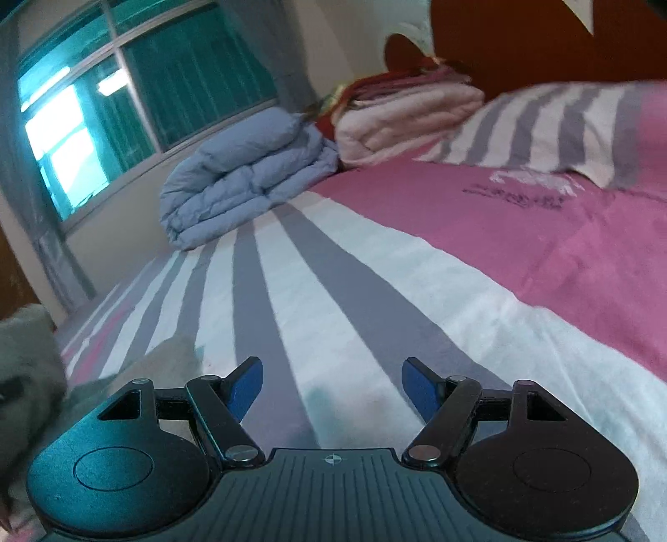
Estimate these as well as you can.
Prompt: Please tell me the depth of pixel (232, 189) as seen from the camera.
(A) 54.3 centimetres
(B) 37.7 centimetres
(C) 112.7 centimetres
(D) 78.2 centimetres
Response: (D) 78.2 centimetres

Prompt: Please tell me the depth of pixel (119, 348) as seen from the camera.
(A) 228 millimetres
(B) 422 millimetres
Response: (B) 422 millimetres

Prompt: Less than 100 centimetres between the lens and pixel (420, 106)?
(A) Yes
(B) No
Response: (A) Yes

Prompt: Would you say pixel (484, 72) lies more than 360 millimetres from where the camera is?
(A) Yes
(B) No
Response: (A) Yes

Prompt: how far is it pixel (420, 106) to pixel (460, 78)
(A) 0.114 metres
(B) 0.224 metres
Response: (B) 0.224 metres

